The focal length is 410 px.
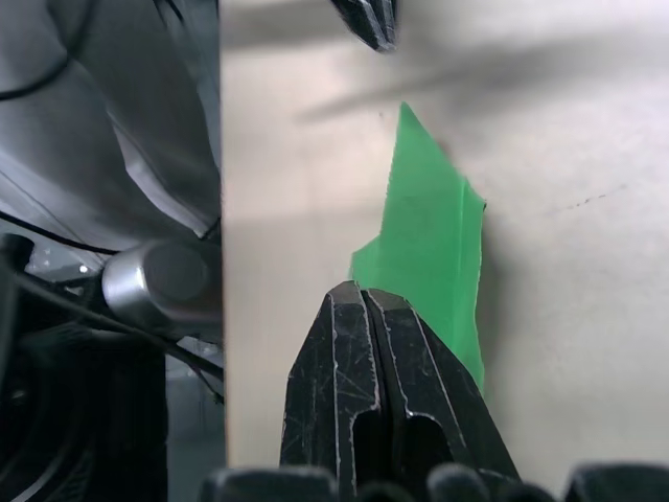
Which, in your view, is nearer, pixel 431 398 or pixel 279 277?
pixel 431 398

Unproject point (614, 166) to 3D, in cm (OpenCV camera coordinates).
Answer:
(12.1, -3.5, 17.5)

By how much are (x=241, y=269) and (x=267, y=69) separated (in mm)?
135

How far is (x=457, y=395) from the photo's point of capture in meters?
0.062

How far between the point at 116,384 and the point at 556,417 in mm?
278

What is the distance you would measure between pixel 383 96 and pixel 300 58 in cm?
6.4

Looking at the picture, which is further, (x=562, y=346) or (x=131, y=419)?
(x=131, y=419)

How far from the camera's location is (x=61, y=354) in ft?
0.888

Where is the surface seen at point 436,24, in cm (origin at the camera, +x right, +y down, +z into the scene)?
(5.9, -13.1, 23.7)

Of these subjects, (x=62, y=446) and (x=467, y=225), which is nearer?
(x=467, y=225)

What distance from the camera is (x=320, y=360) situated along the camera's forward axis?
6.6 cm

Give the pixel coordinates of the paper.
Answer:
(435, 240)

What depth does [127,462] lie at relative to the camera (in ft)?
0.892

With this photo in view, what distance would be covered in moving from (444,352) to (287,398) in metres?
0.027

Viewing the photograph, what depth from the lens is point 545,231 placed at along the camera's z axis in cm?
16.7

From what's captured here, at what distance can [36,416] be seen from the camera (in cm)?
24.4

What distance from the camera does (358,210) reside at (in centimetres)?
19.5

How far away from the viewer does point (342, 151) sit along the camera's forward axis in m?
0.214
